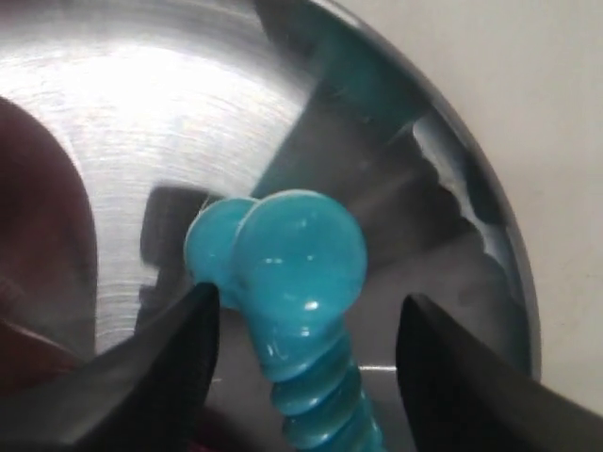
what depth is the plate seen at (141, 112) at
Give it in millimeters. No need to be exact. Don't use digits.
Answer: One hundred thirty-two millimetres.
What depth would a depth sensor at the camera report for the spot at (304, 74)? Give it in millimeters. No need to be exact. Don't use digits.
Answer: One hundred thirty-five millimetres.
Does the spot at (159, 100) fall at a range of less than 100 millimetres from the camera? Answer yes or no.
Answer: No.
The spot at (171, 316) or the spot at (109, 296), farther from camera?
Answer: The spot at (109, 296).
Can you estimate how far the plate seen at (141, 112) is from the spot at (416, 328)? Give it in millimeters. No need to be exact. Don't use digits.
Answer: Ninety-three millimetres.
Say how much deeper the spot at (304, 76) sits than the spot at (416, 328). Give it in millimeters. No need to be exact. Don't use digits.
Answer: Thirty-one millimetres.
What's the straight distance from the spot at (304, 74) over to the spot at (109, 296)? Give it in millimeters. No need to be exact. Don't use digits.
Answer: Eighty-six millimetres.
